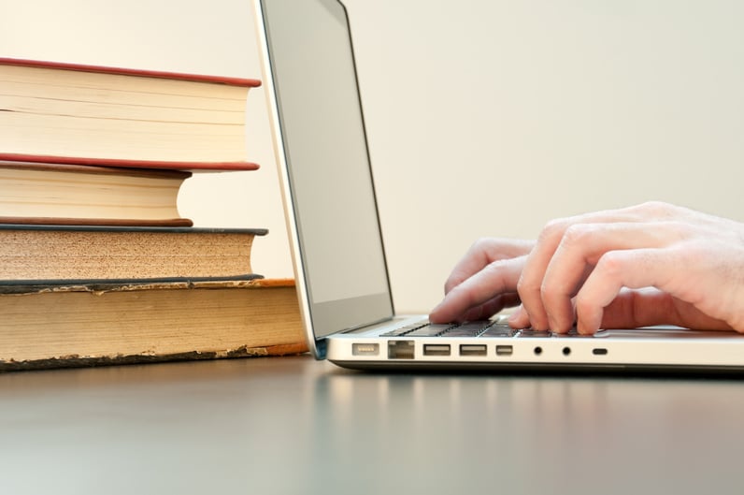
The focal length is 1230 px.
[request] Please tell me the depth of the spot at pixel <214, 117> as seen from the camera. I need it in inches.
[reply] 29.7
[request] Can you tell how far the laptop keyboard is from the camera (inches)?
[reply] 28.1
[request] depth of the spot at pixel <124, 146>
I need it in inches.
[reply] 28.7
[request] Estimate depth: the spot at pixel <33, 324>. I need it in inches.
[reply] 26.4
[request] Please tell me the depth of the spot at pixel <178, 356> as seen from the camera. I need it in inches.
[reply] 28.1
[request] For the log: distance between the spot at pixel <124, 146> and the laptop keyboard near <467, 329> (inches)?
[reply] 9.0
[request] Tell me how far it is between the spot at pixel <214, 117> and the spot at pixel <178, 356>. I need it in inches.
[reply] 5.9
